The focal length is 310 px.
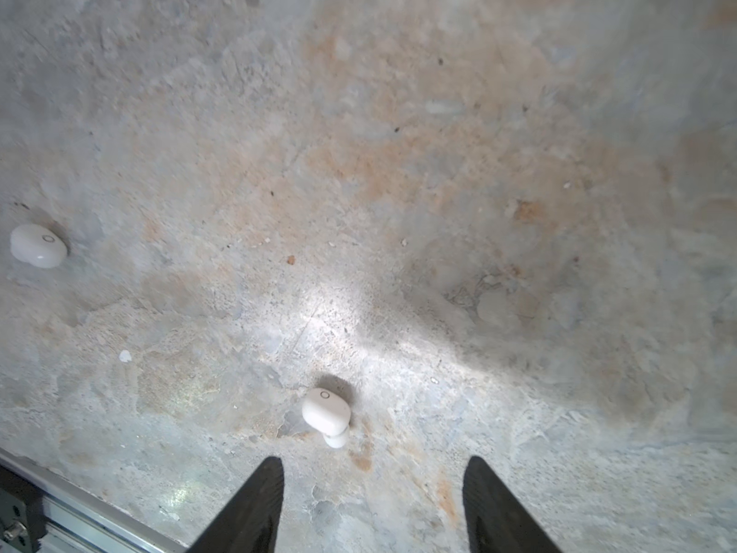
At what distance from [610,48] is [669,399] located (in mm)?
108

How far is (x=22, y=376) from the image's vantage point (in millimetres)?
202

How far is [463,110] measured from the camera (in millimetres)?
101

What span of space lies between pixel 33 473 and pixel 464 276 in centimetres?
34.4

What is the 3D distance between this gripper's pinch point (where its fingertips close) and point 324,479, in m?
0.08

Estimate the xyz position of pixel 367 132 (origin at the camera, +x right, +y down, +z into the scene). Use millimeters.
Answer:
(0, -46, 110)

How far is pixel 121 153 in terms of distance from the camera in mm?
137

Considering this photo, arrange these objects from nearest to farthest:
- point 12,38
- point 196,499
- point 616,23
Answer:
point 616,23
point 12,38
point 196,499

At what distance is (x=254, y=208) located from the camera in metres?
0.13

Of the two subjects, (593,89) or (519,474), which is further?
(519,474)

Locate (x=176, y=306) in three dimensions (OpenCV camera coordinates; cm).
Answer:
(-9.5, 1.4, 15.2)

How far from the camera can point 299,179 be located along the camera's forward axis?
0.395 ft

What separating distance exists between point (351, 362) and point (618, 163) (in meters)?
0.11

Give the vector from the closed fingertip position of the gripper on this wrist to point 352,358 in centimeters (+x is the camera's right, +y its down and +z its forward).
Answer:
(-0.8, -2.2, 4.2)

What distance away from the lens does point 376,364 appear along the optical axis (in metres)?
0.13

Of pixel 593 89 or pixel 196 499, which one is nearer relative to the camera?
pixel 593 89

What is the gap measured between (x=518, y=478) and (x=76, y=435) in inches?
10.81

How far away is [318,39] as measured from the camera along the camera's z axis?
107 millimetres

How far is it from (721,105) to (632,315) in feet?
0.19

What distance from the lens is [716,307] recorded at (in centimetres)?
9.7

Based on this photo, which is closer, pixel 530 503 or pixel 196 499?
pixel 530 503

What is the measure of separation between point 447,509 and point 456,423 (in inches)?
1.84

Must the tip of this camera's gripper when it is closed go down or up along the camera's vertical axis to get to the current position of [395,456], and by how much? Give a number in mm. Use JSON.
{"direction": "down", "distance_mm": 23}

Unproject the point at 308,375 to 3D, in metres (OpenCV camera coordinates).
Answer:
(-0.028, 0.043, 0.142)

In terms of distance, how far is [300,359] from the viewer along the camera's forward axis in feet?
0.46

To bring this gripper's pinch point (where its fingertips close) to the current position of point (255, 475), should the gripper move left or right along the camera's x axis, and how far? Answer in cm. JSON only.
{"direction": "left", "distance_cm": 3.2}

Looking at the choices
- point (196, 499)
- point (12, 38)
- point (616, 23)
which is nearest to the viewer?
point (616, 23)
